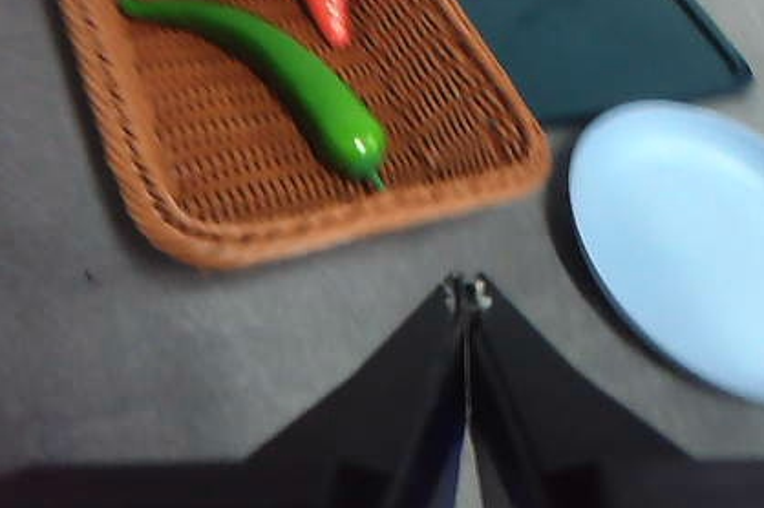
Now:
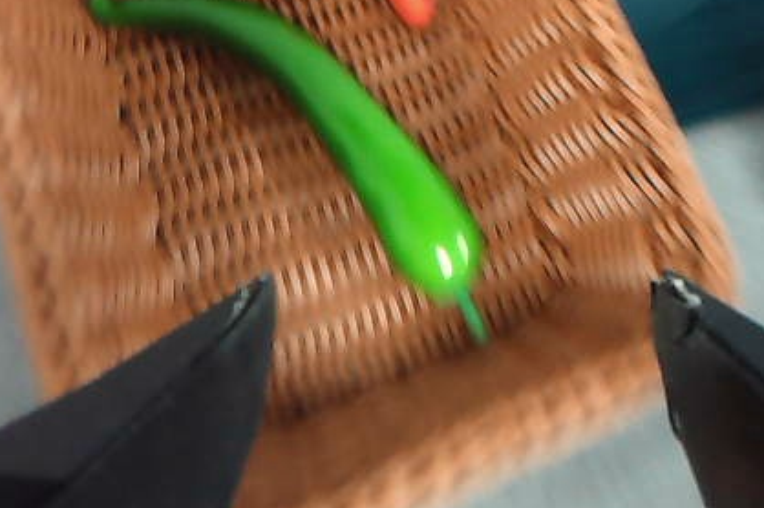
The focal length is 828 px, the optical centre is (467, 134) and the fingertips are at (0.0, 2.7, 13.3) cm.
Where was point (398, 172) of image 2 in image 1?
[331, 96]
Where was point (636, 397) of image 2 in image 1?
[487, 190]
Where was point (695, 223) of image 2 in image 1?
[522, 122]
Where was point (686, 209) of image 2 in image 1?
[515, 113]
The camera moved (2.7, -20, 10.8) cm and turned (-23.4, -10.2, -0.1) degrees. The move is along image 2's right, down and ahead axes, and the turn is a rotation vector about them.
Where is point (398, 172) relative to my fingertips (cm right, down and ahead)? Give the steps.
Same point in image 1: (331, 96)
Lens distortion: small
Corrected for the turn = (331, 96) rotated by (23.4, 10.2, 0.1) degrees = (475, -268)
Disparity in y = -268 - 172 = -440 px
Pixels from centre = -268 - 134 = -402 px
Depth = (focal length * move down - pixels from centre * move ahead) / disparity = (828 * (-20) - (-402) * 10.8) / (-440) = (-16560 - (-4341.6)) / (-440) = -12218.4 / (-440) = 27.8 cm
Right of the camera = (x - centre x) * depth / focal length = (398 - 467) * 27.8 / 828 = -2.3 cm
Down from the camera = (y - centre y) * depth / focal length = (172 - 134) * 27.8 / 828 = 1.3 cm
From the fingertips = (right, down, depth) - fingertips = (-2.3, 1.3, 27.8) - (0.0, 2.7, 13.3) = (-2.3, -1.4, 14.5) cm
Between the fingers? no
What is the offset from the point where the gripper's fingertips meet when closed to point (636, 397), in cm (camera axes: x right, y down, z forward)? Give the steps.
Same point in image 1: (487, 190)
Lens distortion: small
Corrected for the turn = (487, 190) rotated by (23.4, 10.2, 0.1) degrees = (645, -163)
Disparity in y = -163 - 397 = -560 px
Pixels from centre = -163 - 134 = -297 px
Depth = (focal length * move down - pixels from centre * move ahead) / disparity = (828 * (-20) - (-297) * 10.8) / (-560) = (-16560 - (-3207.6)) / (-560) = -13352.4 / (-560) = 23.8 cm
Right of the camera = (x - centre x) * depth / focal length = (636 - 467) * 23.8 / 828 = 4.9 cm
Down from the camera = (y - centre y) * depth / focal length = (397 - 134) * 23.8 / 828 = 7.6 cm
From the fingertips = (right, down, depth) - fingertips = (4.9, 7.6, 23.8) - (0.0, 2.7, 13.3) = (4.9, 4.9, 10.5) cm
Between the fingers? no
